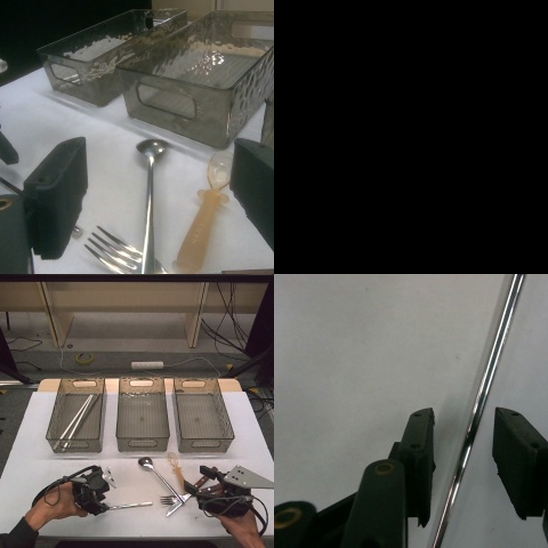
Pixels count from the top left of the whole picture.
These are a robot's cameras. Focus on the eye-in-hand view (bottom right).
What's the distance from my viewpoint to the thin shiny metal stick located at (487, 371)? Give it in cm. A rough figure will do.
12 cm

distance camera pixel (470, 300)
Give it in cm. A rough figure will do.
12 cm

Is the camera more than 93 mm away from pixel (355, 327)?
yes

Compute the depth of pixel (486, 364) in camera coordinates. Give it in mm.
123 mm

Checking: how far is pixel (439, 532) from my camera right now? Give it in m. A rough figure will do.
0.13 m

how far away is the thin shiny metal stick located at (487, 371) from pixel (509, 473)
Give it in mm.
58 mm

